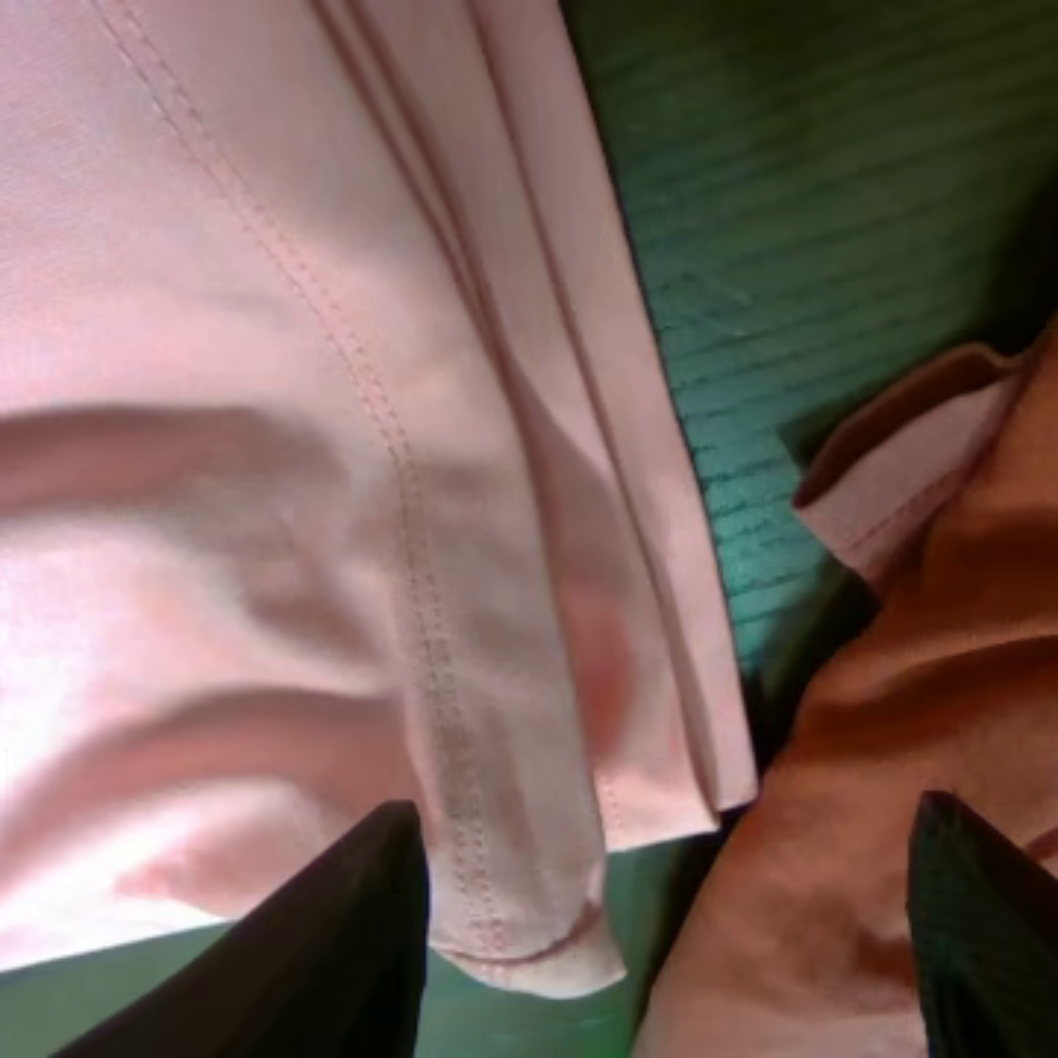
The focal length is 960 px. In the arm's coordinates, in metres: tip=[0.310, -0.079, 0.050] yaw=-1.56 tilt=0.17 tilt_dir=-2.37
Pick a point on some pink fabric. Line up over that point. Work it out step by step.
Pink fabric: at (221, 559)
Spot straight below the gripper: (616, 553)
Gap right in the picture ≈ -0.058 m
Gap up in the picture ≈ 0.003 m
Picture right, in the arm's axes = (cos(yaw), sin(yaw)) = (cos(-1.56), sin(-1.56)) = (0.011, -1.000)
Picture up, in the arm's axes = (-sin(yaw), cos(yaw)) = (1.000, 0.011)
Move = gap right × picture right + gap up × picture up = -0.058 × (0.011, -1.000) + 0.003 × (1.000, 0.011) = (0.002, 0.058) m
New position = tip + move = (0.310, -0.079) + (0.002, 0.058) = (0.312, -0.021) m
Distance to move = √(0.002² + 0.058²) = 0.058 m
Already lined up (within 0.02 m)? 0.058 ≥ 0.02, so no
